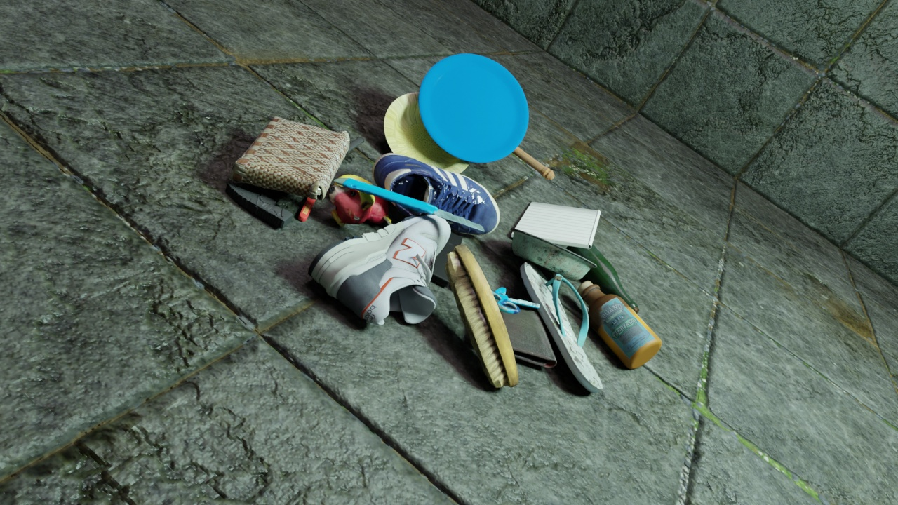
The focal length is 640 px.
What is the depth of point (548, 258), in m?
1.065
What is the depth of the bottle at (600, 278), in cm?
117.0
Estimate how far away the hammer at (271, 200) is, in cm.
97.4
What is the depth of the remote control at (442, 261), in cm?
99.0
